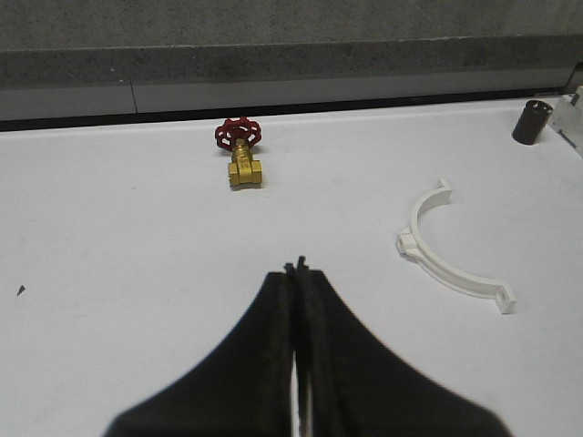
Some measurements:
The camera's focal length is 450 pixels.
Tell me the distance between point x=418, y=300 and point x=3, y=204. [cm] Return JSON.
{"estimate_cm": 40.1}
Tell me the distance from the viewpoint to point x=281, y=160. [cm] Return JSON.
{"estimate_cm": 50.8}
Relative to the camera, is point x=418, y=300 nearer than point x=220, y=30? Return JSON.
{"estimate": true}
